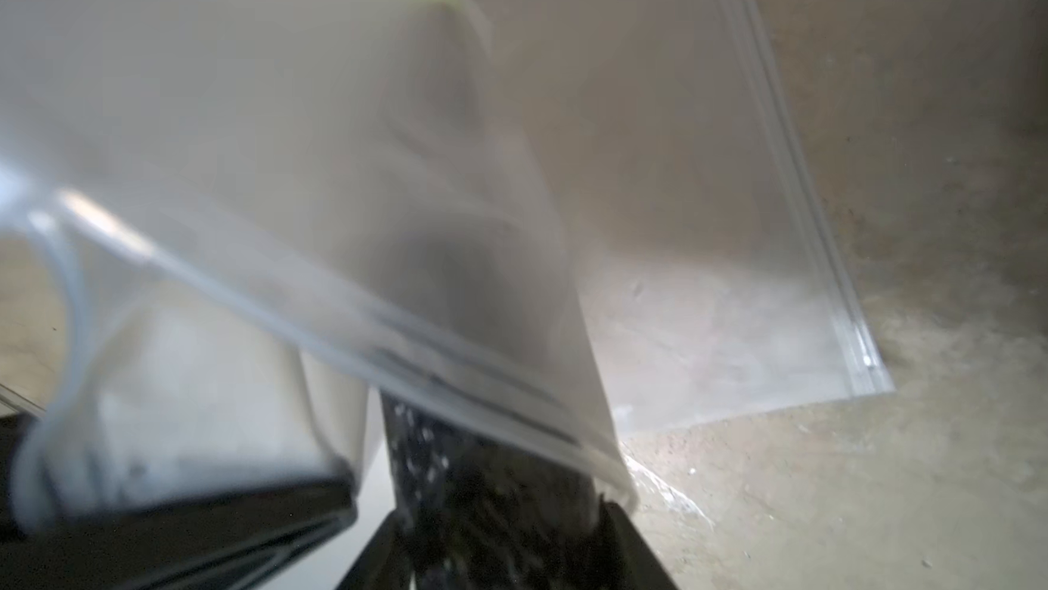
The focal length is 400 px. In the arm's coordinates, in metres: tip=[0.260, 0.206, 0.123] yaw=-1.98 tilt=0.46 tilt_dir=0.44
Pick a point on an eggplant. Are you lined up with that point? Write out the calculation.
Eggplant: pixel (488, 577)
Spot straight below the gripper: (502, 530)
Error right in the picture ≈ 0.004 m
Error up in the picture ≈ 0.007 m, after correcting for the viewing angle (in raw pixels, the point is below the landing spot)
Picture right, in the arm's axes = (cos(yaw), sin(yaw)) = (cos(-1.98), sin(-1.98)) = (-0.398, -0.917)
Picture up, in the arm's axes = (-sin(yaw), cos(yaw)) = (0.917, -0.398)
Move = error right · picture right + error up · picture up = 0.004 · (-0.398, -0.917) + 0.007 · (0.917, -0.398) = (0.005, -0.006) m
Goal = tip + move = (0.260, 0.206) + (0.005, -0.006) = (0.265, 0.200) m
Length of the move = √(0.005² + (-0.006)²) = 0.008 m
Lined up (within 0.02 m)? 0.008 < 0.02, so yes
